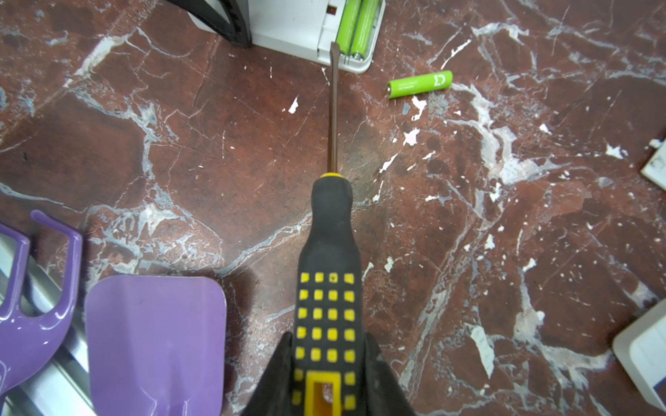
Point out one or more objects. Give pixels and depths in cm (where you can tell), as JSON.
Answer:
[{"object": "screwdriver", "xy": [330, 252]}, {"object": "floor", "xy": [216, 144], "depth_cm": 15.8}]

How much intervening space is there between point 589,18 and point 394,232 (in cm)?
21.5

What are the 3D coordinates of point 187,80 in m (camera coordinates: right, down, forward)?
(-0.095, -0.085, 0.163)

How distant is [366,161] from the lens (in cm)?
15.8

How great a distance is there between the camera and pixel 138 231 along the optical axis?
14.9cm

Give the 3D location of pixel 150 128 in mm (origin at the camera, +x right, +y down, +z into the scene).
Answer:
(-117, -51, 158)

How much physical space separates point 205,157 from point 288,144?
0.181ft

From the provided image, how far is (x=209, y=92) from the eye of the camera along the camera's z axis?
16.2 centimetres

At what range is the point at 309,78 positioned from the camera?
0.165 metres

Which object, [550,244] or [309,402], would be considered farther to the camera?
[550,244]

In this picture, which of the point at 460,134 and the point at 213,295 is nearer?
the point at 213,295

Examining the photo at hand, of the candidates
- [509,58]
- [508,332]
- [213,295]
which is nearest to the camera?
[213,295]

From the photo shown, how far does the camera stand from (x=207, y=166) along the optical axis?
155mm

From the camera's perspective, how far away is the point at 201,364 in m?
0.131

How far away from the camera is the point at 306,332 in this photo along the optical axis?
7.0cm

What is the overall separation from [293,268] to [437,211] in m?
0.100

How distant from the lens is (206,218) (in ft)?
0.495

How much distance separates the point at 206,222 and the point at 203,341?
0.065 m
